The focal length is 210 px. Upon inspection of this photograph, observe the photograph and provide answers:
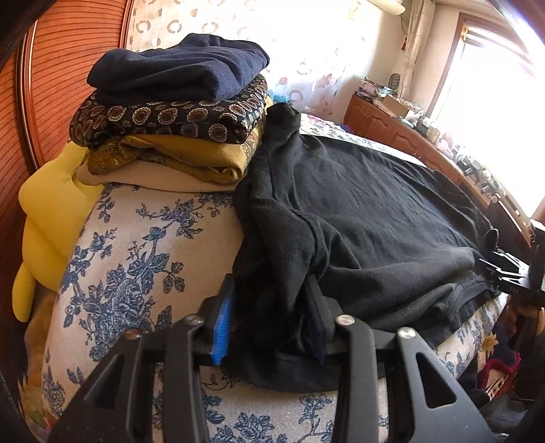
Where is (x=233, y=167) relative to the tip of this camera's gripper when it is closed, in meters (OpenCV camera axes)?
(-0.030, -0.083, 0.034)

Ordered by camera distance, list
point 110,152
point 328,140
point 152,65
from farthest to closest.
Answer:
point 328,140, point 110,152, point 152,65

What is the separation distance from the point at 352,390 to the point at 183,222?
0.146 metres

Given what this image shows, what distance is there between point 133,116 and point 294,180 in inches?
6.17

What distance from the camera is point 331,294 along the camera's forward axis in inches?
4.76

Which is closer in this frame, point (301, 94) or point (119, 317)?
point (119, 317)

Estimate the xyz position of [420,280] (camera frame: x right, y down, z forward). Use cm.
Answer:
(11.5, 4.1, 12.6)

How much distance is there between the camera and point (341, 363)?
2.40 inches

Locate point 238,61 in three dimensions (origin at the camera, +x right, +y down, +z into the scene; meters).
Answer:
(-0.034, -0.179, 0.173)

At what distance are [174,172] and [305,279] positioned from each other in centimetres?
13.8

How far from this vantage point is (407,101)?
153.2cm

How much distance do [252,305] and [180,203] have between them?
0.103 metres

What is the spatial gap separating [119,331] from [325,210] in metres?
0.184

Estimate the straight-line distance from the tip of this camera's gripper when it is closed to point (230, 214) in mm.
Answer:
64

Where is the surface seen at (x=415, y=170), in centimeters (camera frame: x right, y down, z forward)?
(29.9, -11.6, 34.4)

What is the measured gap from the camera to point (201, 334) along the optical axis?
69mm

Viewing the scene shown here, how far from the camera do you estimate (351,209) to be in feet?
0.649

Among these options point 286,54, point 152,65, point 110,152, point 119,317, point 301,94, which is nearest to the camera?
point 119,317

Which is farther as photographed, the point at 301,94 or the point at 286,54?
the point at 301,94

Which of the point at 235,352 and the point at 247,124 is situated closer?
the point at 235,352

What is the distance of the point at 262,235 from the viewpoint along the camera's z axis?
12.8 centimetres

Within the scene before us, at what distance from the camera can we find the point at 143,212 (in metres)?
0.144

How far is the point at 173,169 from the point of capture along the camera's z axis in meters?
0.162

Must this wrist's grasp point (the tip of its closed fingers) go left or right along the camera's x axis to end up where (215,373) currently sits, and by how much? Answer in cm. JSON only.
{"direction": "left", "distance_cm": 2.8}

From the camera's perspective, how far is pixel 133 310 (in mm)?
95

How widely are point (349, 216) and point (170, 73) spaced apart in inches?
8.01

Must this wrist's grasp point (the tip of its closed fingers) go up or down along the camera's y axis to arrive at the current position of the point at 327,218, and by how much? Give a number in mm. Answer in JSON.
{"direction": "up", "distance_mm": 42}
